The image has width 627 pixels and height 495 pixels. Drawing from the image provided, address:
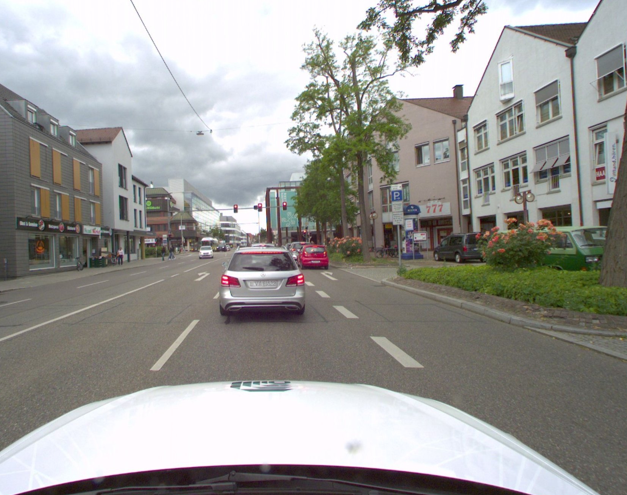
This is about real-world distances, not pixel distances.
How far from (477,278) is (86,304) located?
33.0ft

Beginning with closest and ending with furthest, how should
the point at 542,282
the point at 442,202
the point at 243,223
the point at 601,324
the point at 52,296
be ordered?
the point at 601,324, the point at 542,282, the point at 52,296, the point at 442,202, the point at 243,223

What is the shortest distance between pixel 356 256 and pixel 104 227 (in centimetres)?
2169

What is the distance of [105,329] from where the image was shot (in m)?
6.13

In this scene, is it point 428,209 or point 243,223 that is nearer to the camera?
point 428,209

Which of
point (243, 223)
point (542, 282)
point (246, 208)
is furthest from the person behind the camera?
point (243, 223)

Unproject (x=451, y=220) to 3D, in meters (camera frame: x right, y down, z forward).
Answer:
(13.59, -2.74, 40.22)

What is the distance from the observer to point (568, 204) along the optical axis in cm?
2503

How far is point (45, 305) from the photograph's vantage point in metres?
8.79

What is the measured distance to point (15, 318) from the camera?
7.13 metres

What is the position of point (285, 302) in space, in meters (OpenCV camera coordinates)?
(-0.60, 1.06, 7.18)

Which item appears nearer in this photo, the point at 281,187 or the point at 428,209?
the point at 428,209

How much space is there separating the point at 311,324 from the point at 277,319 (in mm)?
677

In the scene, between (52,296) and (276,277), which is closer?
(276,277)

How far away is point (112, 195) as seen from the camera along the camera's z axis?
105ft

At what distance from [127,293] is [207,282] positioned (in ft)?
12.5

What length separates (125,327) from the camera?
631cm

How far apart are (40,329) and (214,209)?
39.9 meters

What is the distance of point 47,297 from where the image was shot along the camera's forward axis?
10546mm

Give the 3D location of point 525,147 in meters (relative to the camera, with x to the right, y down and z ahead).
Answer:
(13.49, -6.52, 26.53)

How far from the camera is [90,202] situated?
27414mm

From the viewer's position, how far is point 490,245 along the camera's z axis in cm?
1069

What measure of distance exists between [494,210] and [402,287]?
20788mm
